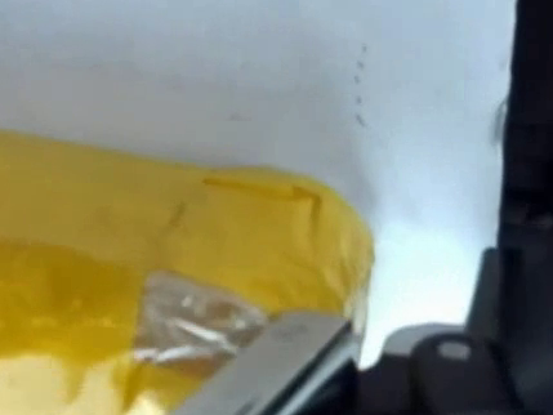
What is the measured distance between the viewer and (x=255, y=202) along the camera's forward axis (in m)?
0.156

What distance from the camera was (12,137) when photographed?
16.9 centimetres

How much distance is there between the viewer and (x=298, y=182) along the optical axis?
0.543 ft

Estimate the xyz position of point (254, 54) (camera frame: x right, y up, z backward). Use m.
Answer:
(-0.004, 0.028, -0.174)

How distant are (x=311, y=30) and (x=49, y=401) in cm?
7.9

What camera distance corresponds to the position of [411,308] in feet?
0.607

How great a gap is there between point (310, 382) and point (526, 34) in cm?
8.0

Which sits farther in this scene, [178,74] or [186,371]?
[178,74]

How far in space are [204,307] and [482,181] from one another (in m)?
0.066

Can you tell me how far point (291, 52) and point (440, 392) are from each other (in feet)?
0.259

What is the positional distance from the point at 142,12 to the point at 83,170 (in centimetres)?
3.5

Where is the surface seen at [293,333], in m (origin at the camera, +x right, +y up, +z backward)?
(0.003, -0.017, -0.130)

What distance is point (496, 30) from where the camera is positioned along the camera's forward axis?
16.4 cm

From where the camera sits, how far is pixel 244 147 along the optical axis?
0.597 ft

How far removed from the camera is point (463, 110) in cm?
17.0

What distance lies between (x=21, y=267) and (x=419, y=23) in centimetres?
7.8

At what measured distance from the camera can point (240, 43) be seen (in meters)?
0.174

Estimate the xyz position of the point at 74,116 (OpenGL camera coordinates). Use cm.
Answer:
(-3.8, 1.7, -18.6)

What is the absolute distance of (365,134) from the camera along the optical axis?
0.574 feet
